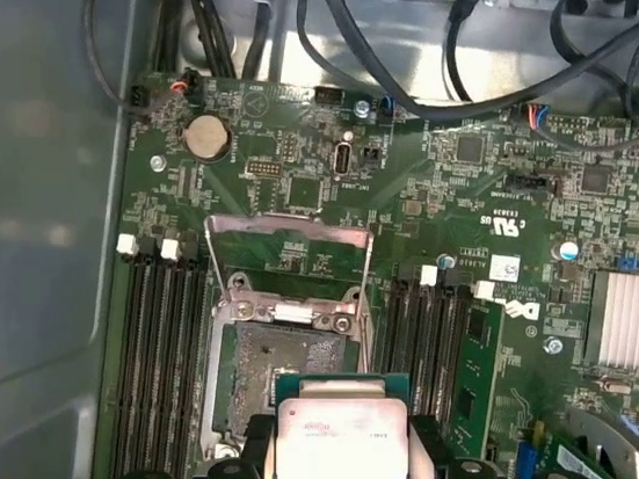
<question>What is the direct line distance between pixel (386, 55) and the coin battery at (208, 138)?</question>
<answer>around 9.8 centimeters</answer>
<question>how far is it pixel (71, 43) to pixel (377, 266)</question>
<answer>around 15.6 centimeters</answer>
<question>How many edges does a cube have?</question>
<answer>A cube has 12 edges.</answer>
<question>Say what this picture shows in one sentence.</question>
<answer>A gripper holds a processor over a green motherboard with an open socket and rows of memory slots.</answer>
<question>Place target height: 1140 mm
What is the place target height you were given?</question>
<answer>The place target height is 1140 mm.</answer>
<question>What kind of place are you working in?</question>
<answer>Inside an open computer case</answer>
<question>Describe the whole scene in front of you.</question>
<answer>My gripper is holding a processor with a metal lid near an open socket on a green circuit board. Black memory slots stand on both sides of the socket, and a round silver battery sits toward the upper left of the board. Dark cables run along the top, and the board is mounted inside a grey metal case.</answer>
